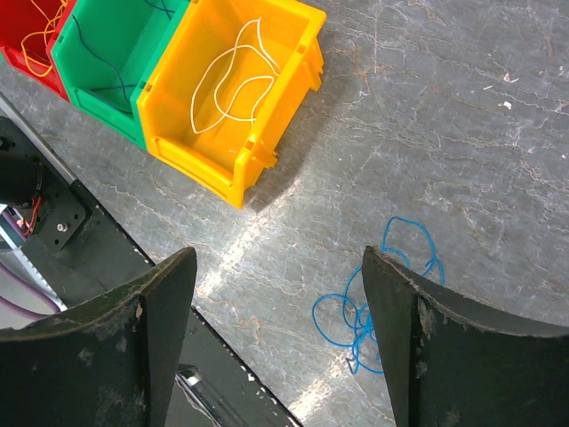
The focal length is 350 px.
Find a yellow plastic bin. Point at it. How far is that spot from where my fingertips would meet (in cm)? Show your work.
Where the fingertips would meet: pixel (277, 256), depth ~ 14.9 cm
Yellow plastic bin: pixel (226, 157), depth ~ 36.8 cm
Ahead = object depth - fingertip depth = 36.8 - 14.9 = 21.9 cm
Right of the fingertips ~ -5.8 cm
Down from the fingertips ~ -7.8 cm
Straight-line distance = sqrt(ahead**2 + right**2 + down**2) = sqrt(21.9**2 + (-5.8)**2 + (-7.8)**2) = 24.0 cm
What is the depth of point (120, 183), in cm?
40.7
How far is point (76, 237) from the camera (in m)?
0.41
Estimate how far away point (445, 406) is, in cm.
7.8
